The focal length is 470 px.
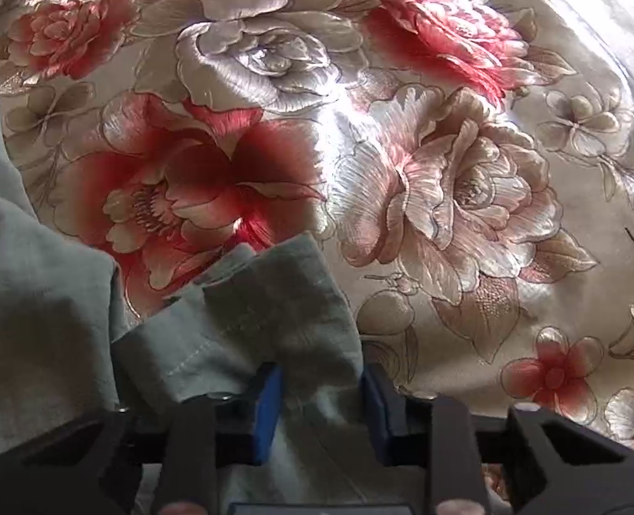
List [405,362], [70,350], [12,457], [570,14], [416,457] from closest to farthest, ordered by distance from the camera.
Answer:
[12,457] < [416,457] < [70,350] < [405,362] < [570,14]

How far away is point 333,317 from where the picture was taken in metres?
0.132

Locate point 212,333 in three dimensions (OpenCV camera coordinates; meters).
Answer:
(-0.028, 0.021, 0.125)

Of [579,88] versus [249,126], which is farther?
[579,88]

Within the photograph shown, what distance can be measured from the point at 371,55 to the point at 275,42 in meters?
0.046

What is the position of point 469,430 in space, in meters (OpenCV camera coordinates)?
(0.028, 0.031, 0.078)

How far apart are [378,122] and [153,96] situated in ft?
0.322

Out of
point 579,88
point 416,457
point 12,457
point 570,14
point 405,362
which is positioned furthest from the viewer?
point 570,14

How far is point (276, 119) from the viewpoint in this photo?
186mm

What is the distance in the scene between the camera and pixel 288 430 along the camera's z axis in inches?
4.79

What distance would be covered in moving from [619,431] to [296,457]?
120 millimetres

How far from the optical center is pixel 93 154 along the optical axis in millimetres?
175

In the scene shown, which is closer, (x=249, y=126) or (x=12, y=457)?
(x=12, y=457)

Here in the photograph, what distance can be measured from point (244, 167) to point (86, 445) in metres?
0.124

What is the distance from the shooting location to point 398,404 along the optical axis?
0.095 m

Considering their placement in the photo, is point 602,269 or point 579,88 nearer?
point 602,269

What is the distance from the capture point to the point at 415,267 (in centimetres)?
16.5

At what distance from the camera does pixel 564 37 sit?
0.750ft

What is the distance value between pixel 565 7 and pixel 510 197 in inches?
6.75

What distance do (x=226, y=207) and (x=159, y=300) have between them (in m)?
0.042

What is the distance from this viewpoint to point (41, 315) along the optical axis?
113 millimetres

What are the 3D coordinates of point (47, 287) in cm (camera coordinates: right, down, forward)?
(-7.5, 0.8, 11.6)

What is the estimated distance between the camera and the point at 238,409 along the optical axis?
9.0 centimetres
